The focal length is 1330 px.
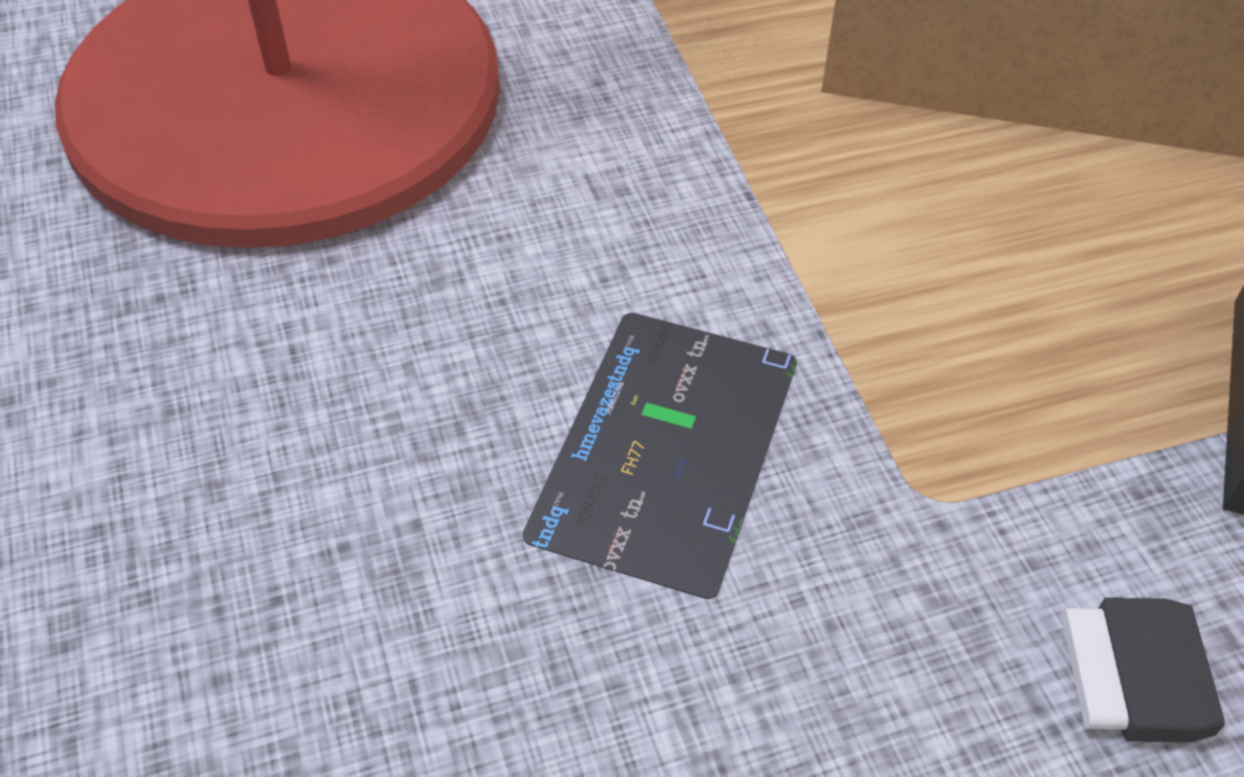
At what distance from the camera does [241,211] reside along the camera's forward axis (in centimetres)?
40.6

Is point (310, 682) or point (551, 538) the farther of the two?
point (551, 538)

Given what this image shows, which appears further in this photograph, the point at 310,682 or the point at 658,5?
the point at 658,5

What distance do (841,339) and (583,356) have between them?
0.076m

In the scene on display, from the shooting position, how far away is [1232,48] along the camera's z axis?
0.415 m

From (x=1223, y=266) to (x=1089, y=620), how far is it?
146 mm

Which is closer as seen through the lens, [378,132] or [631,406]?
[631,406]

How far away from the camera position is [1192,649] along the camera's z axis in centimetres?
32.2

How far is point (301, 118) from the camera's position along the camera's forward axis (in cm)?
43.3

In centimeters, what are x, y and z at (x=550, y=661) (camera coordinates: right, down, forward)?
(-1.8, 6.8, 32.8)

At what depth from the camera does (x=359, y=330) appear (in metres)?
0.395

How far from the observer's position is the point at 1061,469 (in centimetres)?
36.5

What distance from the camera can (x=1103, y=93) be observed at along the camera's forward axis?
43.8 centimetres

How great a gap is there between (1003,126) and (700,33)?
114 mm

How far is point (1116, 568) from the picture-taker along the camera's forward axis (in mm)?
346

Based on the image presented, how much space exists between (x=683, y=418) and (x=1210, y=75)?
208 millimetres

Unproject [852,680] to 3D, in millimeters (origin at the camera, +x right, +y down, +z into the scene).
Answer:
(57, 72, 326)

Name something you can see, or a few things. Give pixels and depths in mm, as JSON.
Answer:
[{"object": "plug", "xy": [1143, 670], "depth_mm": 318}]
